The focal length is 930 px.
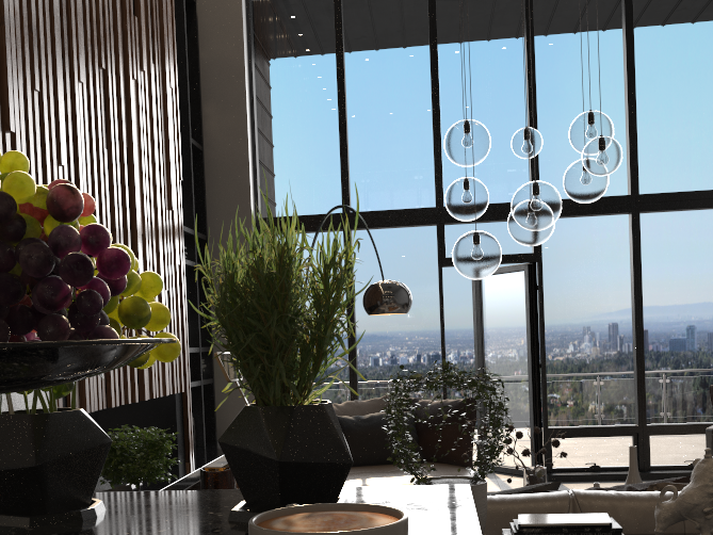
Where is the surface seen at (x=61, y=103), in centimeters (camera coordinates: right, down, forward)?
(-152, -84, 485)

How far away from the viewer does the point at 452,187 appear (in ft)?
17.0

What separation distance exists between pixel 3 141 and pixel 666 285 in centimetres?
620

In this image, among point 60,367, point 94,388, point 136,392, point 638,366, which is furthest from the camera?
point 638,366

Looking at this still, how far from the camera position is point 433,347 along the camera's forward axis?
867cm

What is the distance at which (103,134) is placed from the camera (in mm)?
5544

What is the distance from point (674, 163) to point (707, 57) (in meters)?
0.97

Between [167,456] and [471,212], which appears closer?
[471,212]

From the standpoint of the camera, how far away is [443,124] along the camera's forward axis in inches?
347

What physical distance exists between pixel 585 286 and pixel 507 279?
0.73 metres

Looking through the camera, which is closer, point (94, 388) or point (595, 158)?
point (595, 158)

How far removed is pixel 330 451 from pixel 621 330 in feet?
26.3

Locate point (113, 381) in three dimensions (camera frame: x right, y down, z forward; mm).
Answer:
(-1415, 659, 5331)

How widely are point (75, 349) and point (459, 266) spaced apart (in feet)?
13.4

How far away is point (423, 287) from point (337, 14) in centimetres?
262

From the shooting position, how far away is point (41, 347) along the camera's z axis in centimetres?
53

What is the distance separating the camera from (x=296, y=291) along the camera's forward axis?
0.91m

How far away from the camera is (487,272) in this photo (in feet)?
14.9

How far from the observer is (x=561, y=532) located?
2.58 metres

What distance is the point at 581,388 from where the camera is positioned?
8534 mm

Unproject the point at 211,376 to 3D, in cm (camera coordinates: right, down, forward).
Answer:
(-134, 101, 851)

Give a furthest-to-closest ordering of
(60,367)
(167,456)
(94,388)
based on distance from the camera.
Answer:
(167,456), (94,388), (60,367)

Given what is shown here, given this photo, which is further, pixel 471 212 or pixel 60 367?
pixel 471 212
